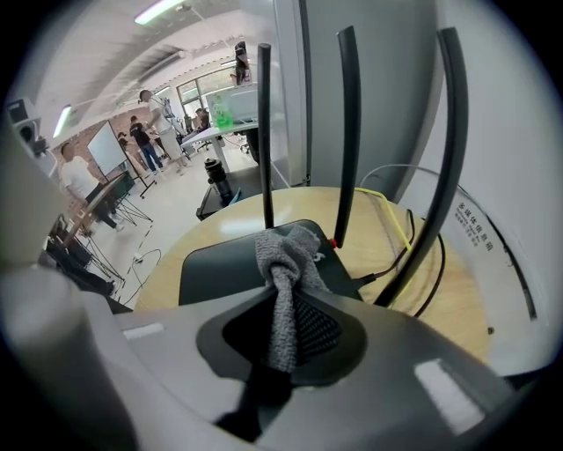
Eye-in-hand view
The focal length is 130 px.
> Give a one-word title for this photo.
Workshop
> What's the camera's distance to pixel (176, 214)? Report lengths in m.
Roughly 1.405 meters
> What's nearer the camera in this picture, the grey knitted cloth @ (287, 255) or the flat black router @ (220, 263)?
The grey knitted cloth
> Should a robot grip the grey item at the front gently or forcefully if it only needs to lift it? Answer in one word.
Gently
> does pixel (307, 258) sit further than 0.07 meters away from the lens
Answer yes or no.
Yes
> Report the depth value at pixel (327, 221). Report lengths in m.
Roughly 0.214 meters
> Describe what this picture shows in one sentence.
A gripper holds a grey cloth in front of a black router with upright antennas on a round wooden table, with several people in a bright room behind.
